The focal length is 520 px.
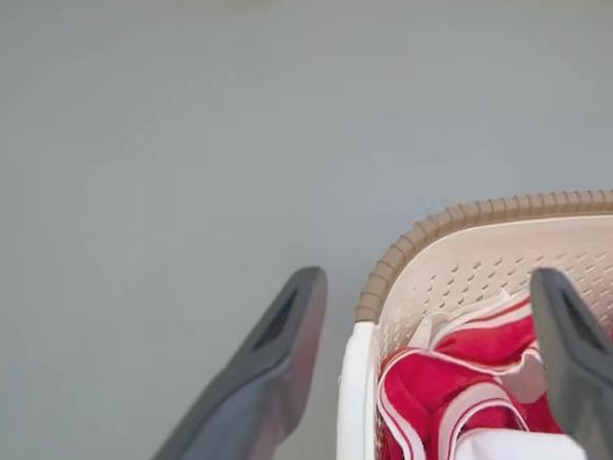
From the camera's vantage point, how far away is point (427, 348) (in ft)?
0.843

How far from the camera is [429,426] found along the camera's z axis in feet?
0.782

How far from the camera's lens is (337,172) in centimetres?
36.4

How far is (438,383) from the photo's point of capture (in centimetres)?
24.6

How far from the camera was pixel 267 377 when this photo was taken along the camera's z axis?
83mm

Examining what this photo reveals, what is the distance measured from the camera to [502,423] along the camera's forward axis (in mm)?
237

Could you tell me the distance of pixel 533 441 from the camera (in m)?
0.225

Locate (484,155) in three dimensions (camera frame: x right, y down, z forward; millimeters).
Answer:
(130, -55, 367)

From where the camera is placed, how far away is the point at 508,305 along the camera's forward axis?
26.2 centimetres

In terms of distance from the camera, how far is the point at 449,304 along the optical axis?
258 millimetres
